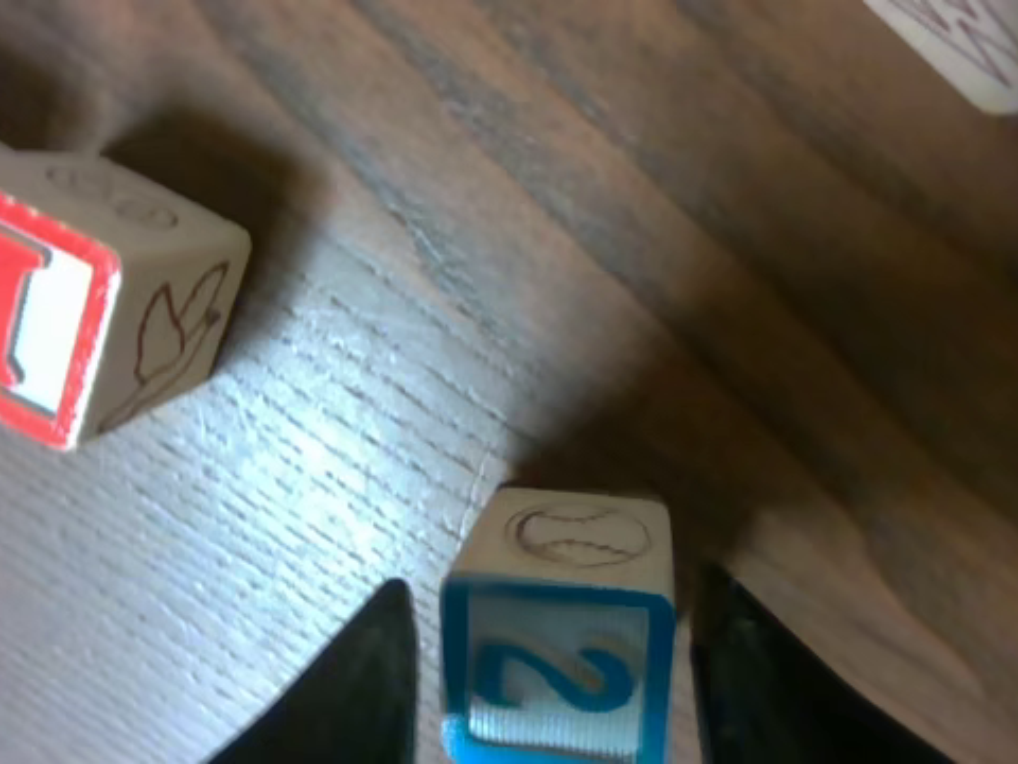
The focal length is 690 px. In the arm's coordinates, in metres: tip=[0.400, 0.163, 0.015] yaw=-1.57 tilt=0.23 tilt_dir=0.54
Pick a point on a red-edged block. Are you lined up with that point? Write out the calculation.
Red-edged block: at (1, 279)
Where the gripper would land: (532, 631)
Offset right in the image ≈ -0.066 m
Offset up in the image ≈ 0.048 m
Image right, in the arm's axes = (cos(yaw), sin(yaw)) = (cos(-1.57), sin(-1.57)) = (0.001, -1.000)
Image up, in the arm's axes = (-sin(yaw), cos(yaw)) = (1.000, 0.001)
Move = offset right × image right + offset up × image up = -0.066 × (0.001, -1.000) + 0.048 × (1.000, 0.001) = (0.048, 0.066) m
Target = tip + move = (0.400, 0.163) + (0.048, 0.066) = (0.448, 0.229) m
Length of the move = √(0.048² + 0.066²) = 0.082 m
Lined up (within 0.02 m)? 0.082 ≥ 0.02, so no
